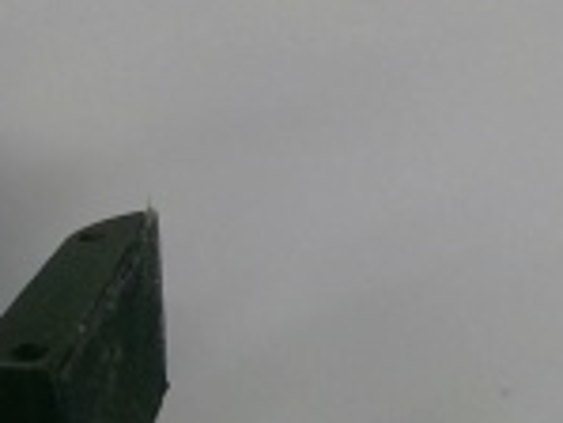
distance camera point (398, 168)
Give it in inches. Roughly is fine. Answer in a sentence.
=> The camera is separated from point (398, 168) by 8 inches.
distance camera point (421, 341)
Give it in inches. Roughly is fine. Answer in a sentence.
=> The camera is separated from point (421, 341) by 7 inches.
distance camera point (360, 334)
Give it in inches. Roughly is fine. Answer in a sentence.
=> The camera is separated from point (360, 334) by 7 inches.
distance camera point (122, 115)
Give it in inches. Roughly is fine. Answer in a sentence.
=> The camera is separated from point (122, 115) by 8 inches.
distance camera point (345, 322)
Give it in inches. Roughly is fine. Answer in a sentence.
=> The camera is separated from point (345, 322) by 7 inches.
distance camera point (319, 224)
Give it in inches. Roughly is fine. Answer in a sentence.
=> The camera is separated from point (319, 224) by 8 inches.
